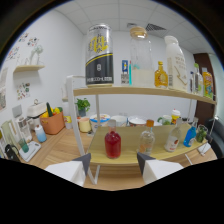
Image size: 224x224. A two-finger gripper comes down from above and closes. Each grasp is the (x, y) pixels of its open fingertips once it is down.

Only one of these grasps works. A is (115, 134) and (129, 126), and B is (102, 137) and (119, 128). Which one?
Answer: B

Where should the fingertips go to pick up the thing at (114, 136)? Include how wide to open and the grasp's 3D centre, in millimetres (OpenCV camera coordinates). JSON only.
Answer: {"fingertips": [[102, 134], [121, 133]], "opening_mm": 40, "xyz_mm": [0, 47, 187]}

